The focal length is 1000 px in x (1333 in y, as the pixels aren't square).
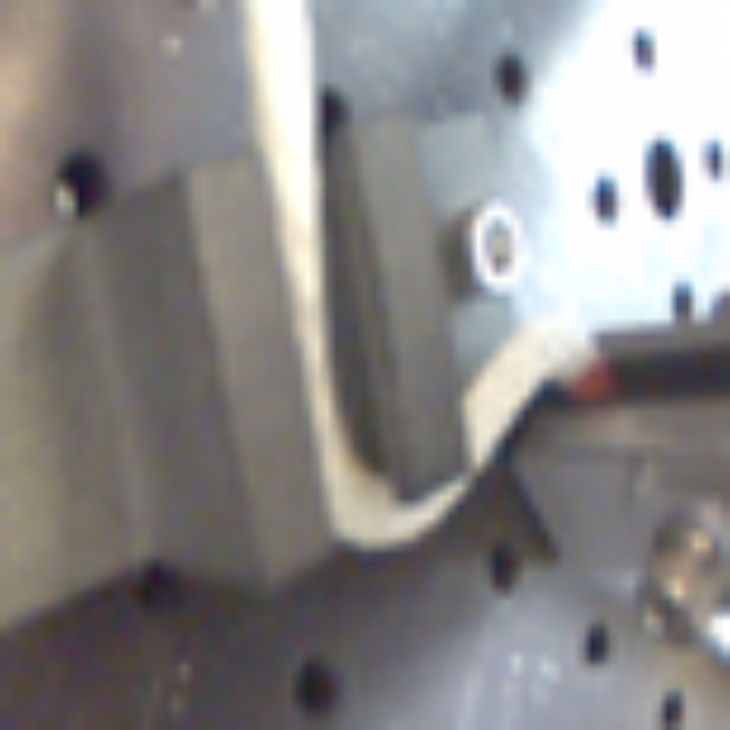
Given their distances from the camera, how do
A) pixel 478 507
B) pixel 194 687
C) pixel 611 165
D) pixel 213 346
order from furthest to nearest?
1. pixel 611 165
2. pixel 478 507
3. pixel 194 687
4. pixel 213 346

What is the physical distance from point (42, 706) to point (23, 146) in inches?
1.79

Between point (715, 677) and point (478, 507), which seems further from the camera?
point (715, 677)

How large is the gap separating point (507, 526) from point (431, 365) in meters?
0.049

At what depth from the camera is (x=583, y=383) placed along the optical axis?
133 mm

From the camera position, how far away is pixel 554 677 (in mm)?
149

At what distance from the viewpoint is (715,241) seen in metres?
0.178

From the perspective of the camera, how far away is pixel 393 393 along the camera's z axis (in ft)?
0.320

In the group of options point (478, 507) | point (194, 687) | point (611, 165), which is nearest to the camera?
point (194, 687)

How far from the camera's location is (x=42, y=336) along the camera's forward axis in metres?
0.100

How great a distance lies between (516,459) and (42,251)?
69mm

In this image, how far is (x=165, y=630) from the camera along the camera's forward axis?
4.36 inches

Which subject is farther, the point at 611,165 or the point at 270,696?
the point at 611,165

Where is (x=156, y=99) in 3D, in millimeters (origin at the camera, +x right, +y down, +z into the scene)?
(-24, -23, 112)

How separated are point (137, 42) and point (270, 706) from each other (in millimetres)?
62

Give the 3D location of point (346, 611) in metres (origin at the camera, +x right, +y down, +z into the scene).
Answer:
(-0.002, 0.024, 0.126)

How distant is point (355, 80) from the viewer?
0.129 m

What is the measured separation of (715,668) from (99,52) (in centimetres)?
13.6

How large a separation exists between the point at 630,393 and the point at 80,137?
0.251ft

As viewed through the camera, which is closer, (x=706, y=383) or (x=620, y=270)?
(x=706, y=383)

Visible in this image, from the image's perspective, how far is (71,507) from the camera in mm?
101

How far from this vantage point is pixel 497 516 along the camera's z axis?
142 mm

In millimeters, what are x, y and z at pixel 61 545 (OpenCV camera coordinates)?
(-32, 14, 101)
